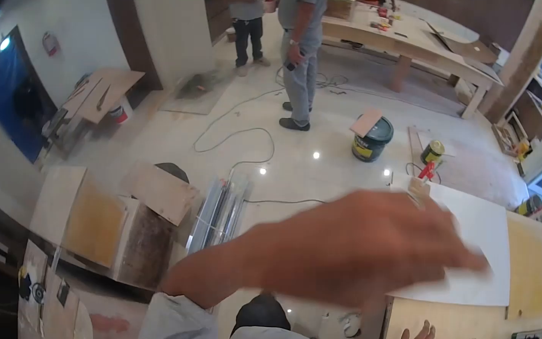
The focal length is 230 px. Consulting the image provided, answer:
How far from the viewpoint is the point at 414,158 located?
5.852ft

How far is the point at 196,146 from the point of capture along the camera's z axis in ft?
6.19

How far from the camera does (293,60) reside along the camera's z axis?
138.9 centimetres

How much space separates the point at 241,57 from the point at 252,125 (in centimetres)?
99.9

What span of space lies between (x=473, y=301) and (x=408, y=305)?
0.28 meters

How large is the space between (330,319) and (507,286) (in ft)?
3.39

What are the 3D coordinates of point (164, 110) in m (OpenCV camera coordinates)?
(-1.135, -0.634, 2.238)

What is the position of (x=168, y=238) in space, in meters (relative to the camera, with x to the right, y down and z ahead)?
(-0.755, 0.469, 1.513)

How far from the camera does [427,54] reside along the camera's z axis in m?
1.69

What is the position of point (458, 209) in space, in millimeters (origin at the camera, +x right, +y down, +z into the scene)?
(656, 131, 621)

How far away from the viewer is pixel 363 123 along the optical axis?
160.8 centimetres

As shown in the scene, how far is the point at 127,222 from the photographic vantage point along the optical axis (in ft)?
3.69

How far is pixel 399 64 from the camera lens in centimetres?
201.0

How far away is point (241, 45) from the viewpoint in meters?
2.27

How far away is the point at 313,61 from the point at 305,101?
1.085ft

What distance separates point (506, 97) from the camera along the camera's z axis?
5.083 ft
